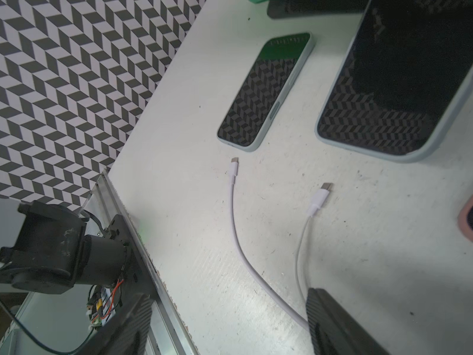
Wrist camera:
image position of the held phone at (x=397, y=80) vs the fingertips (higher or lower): higher
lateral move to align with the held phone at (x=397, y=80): right by 144 millimeters
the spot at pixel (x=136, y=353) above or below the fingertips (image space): below
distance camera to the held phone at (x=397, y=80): 152 millimeters
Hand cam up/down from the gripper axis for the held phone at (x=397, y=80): up
